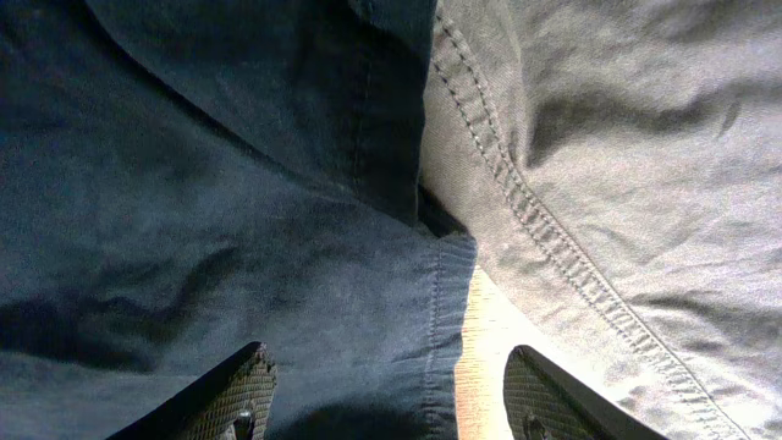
how far in front of the tool tip is the shorts at (183, 183), along the approach
Options: 93 millimetres | 168 millimetres | 52 millimetres

52 millimetres

Approach-axis distance from fingertips to the grey garment at (611, 159), please.
Options: 66 millimetres | 35 millimetres

35 millimetres

Identify whether the shorts at (183, 183) is left or right of the gripper in the image.
Options: right | left

left

Give the lateral move that would center the gripper on the grey garment at (611, 159).
Options: left by 62 millimetres | right by 62 millimetres

right by 62 millimetres

In the eye-in-hand camera, how far vertically is the shorts at (183, 183) from the gripper's approach line?
Options: up by 27 millimetres | down by 27 millimetres

up by 27 millimetres

